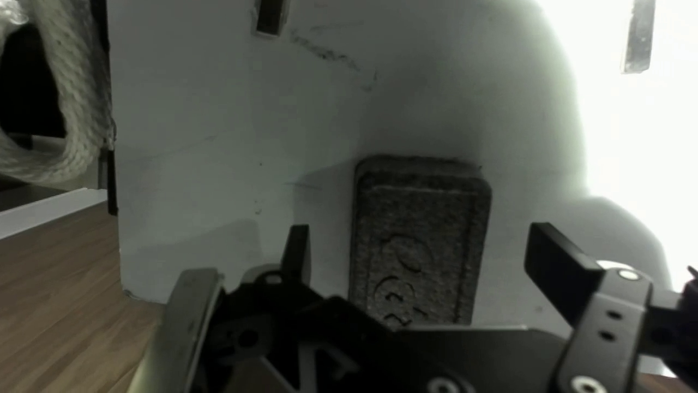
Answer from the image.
**How far into the scene is the dark block at <425, 230>, counting from the camera in cm? Reply in plain English.**
Roughly 16 cm from the viewpoint.

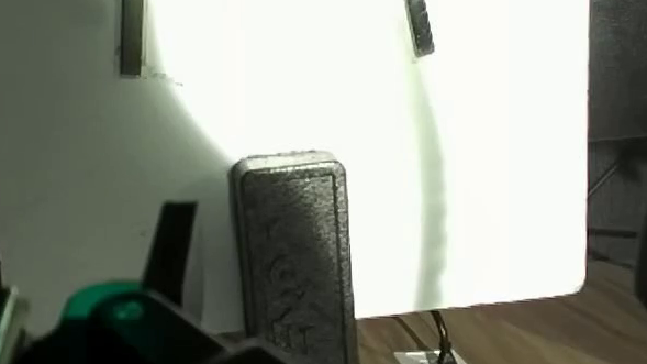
**How far into the scene is pixel <472, 240>, counting from the camera in cm? Reply in plain English.**
Roughly 42 cm from the viewpoint.

